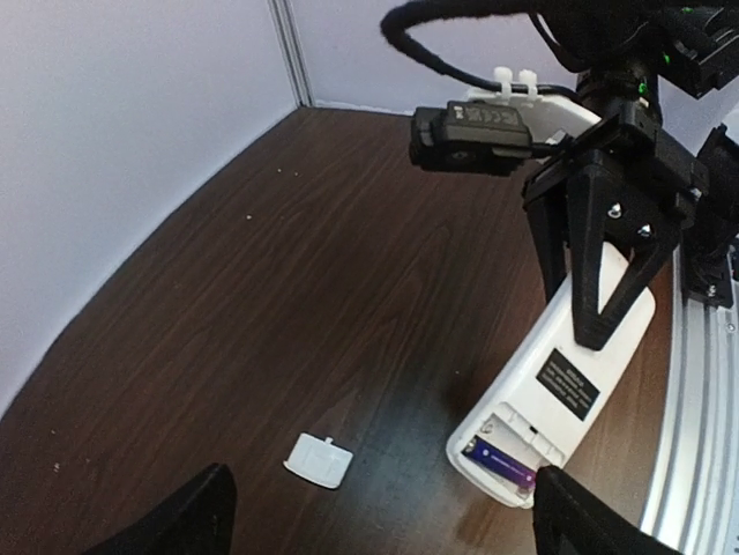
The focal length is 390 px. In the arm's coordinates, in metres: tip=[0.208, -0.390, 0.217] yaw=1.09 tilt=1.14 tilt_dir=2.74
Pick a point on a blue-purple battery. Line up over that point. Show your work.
Blue-purple battery: pixel (480, 451)
Where the gripper would land: (426, 538)
Gap right in the image: about 0.031 m
Gap up in the image: about 0.025 m
Image right, in the arm's axes = (cos(yaw), sin(yaw)) = (cos(1.09), sin(1.09)) = (0.462, 0.887)
Image up, in the arm's axes = (-sin(yaw), cos(yaw)) = (-0.887, 0.462)
Move = gap right * image right + gap up * image up = 0.031 * (0.462, 0.887) + 0.025 * (-0.887, 0.462) = (-0.008, 0.039) m
Target = tip + move = (0.208, -0.390) + (-0.008, 0.039) = (0.200, -0.351) m
Distance to move = sqrt((-0.008)^2 + 0.039^2) = 0.040 m
Already lined up (within 0.02 m)? 0.040 >= 0.02, so no
